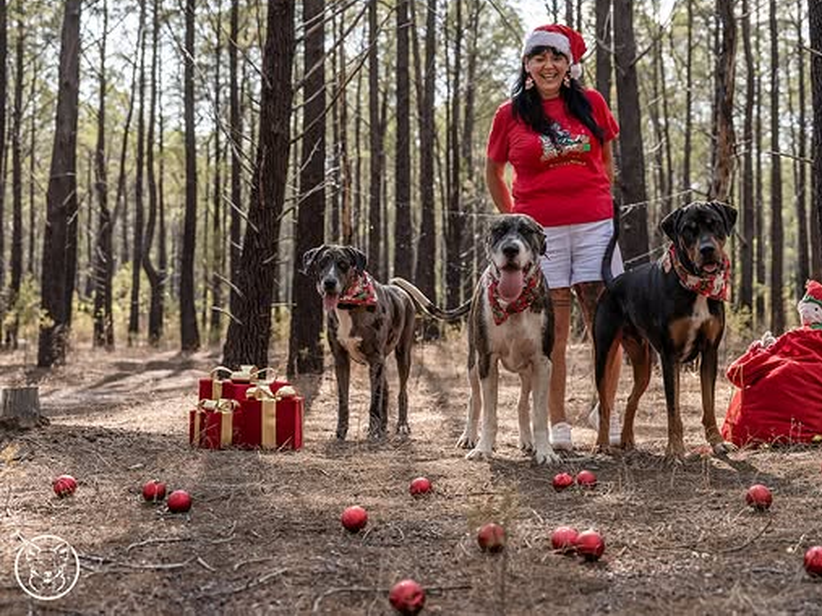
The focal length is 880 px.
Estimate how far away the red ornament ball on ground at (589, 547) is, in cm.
296.9
